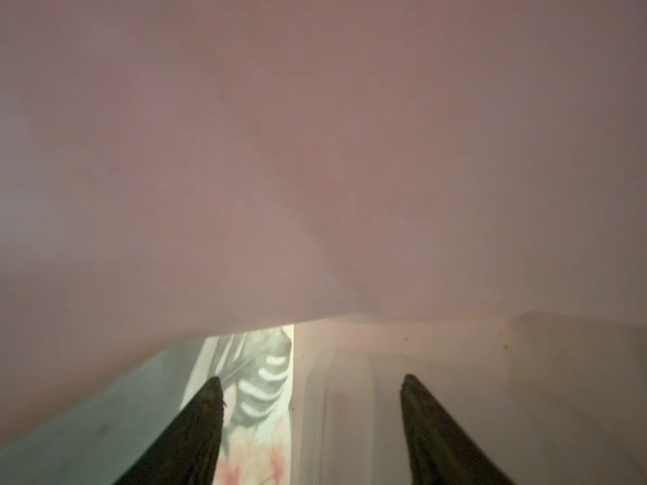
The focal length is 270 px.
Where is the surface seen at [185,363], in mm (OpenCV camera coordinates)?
(-54, 44, 104)

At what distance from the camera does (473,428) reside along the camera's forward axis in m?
0.115

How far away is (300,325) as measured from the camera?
122 millimetres

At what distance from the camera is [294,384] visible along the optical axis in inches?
4.57

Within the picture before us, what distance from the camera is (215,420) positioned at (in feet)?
0.283

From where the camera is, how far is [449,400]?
12.0 cm

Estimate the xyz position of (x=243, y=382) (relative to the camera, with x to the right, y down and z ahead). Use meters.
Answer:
(-0.031, 0.050, 0.104)

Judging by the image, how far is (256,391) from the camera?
0.343 feet

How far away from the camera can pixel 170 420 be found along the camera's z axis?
0.322 ft

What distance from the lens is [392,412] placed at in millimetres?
114

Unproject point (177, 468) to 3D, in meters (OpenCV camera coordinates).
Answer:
(-0.035, 0.050, 0.063)

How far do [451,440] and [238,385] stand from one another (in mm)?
73

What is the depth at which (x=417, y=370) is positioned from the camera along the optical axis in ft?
0.400
